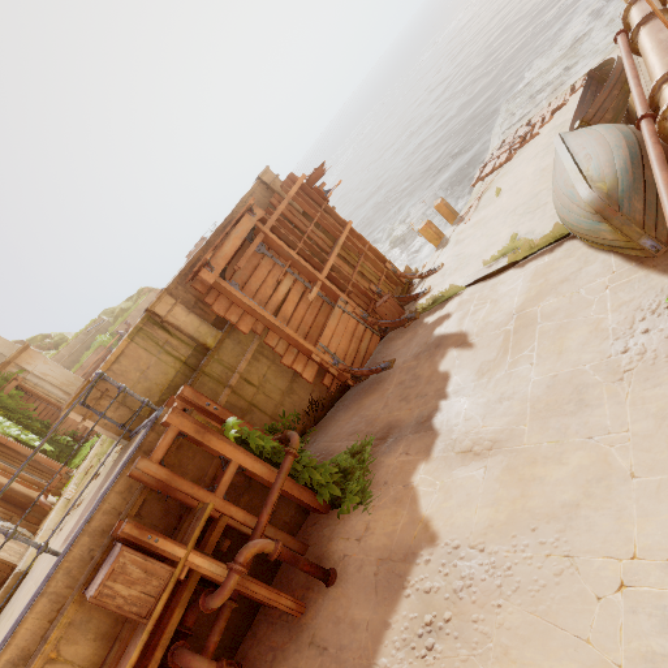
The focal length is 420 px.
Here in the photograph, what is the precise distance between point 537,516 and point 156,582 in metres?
4.25

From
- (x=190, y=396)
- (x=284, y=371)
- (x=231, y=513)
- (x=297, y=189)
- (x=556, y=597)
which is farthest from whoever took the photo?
(x=297, y=189)

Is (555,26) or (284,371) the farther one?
(555,26)

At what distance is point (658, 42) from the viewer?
6.95 metres

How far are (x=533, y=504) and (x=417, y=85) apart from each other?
3418 inches

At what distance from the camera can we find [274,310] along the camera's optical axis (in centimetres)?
998

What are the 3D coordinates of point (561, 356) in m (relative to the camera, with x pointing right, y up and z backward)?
(3.22, -0.32, -5.84)

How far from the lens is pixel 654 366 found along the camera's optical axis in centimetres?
468

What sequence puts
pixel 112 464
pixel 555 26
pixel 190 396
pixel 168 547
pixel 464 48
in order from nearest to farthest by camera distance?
pixel 168 547
pixel 190 396
pixel 112 464
pixel 555 26
pixel 464 48

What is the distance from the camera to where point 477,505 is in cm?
501

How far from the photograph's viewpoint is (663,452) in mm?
3989

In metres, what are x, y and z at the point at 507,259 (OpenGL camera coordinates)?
(3.79, 1.61, -9.12)

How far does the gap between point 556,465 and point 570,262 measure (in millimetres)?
4015

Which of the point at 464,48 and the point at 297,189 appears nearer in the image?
the point at 297,189

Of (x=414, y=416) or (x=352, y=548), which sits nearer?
(x=352, y=548)

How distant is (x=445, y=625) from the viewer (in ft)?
13.6

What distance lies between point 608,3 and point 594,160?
1085 inches

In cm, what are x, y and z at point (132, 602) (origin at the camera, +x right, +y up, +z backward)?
(-216, -288, -439)

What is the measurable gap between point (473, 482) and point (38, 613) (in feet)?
17.2

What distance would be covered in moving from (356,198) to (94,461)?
160 feet

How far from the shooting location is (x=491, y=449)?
554 centimetres

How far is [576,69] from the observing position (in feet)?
65.6

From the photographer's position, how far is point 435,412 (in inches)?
274
